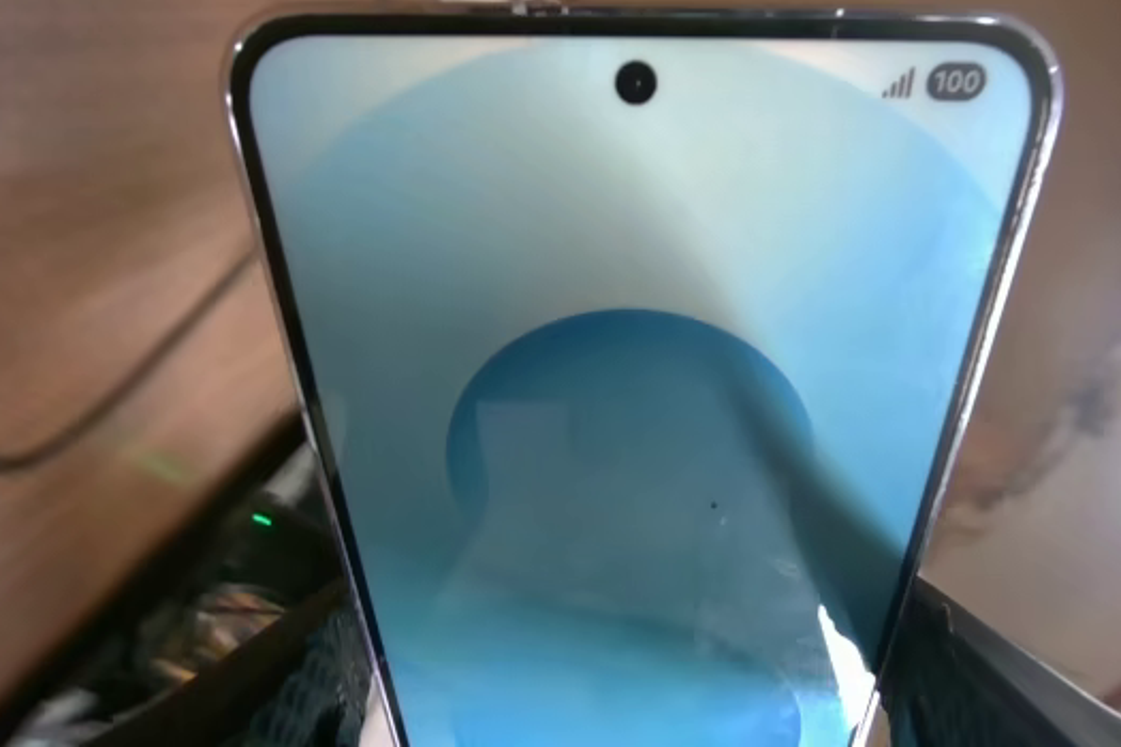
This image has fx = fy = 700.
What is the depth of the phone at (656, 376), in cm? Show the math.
Actual size ≈ 7.1 cm
Opposite edges: (297, 376), (976, 376)
Size in the image = 976 - 297 = 679 px
Distance from the camera = focal length × actual size / size in the image = 700 × 7.1 / 679 = 7.3 cm
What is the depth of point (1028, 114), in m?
0.061
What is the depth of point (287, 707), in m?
0.071
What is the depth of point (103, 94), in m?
0.207
